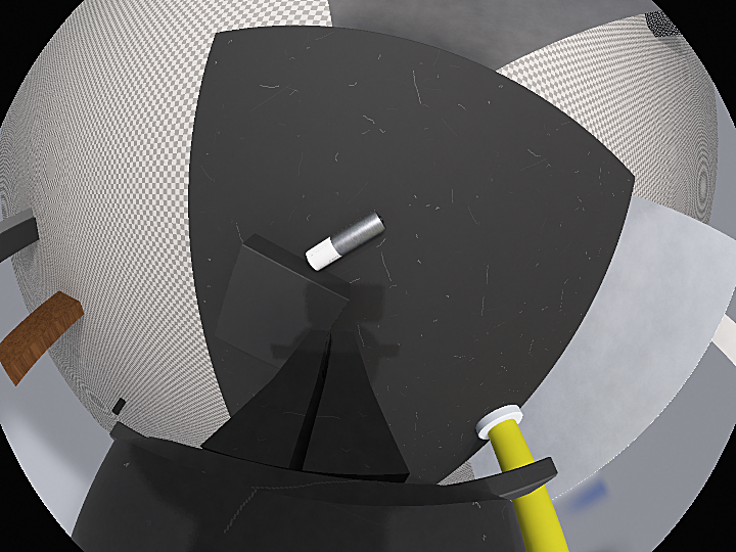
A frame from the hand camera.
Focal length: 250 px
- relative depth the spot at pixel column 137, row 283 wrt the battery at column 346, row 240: 68.7 centimetres.
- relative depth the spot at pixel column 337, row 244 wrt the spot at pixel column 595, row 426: -8.1 centimetres.
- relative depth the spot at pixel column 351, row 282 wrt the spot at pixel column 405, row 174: 3.9 centimetres.
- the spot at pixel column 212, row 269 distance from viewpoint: 20.7 centimetres.
